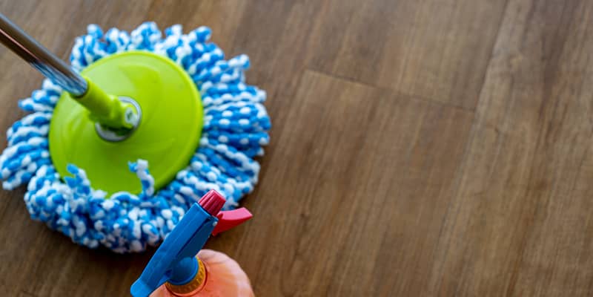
the green handle connector @ 107,108 depth (from camera) (centimetres):
86.1
Euclidean distance the green handle connector @ 107,108 to the green plastic mop disc @ 144,141 (centimetres):
5.9
depth of point 388,168 (centimetres):
94.1
camera depth of the red trigger @ 230,219 (centimetres):
77.3
depth of the green plastic mop disc @ 144,141 (centimetres):
90.3
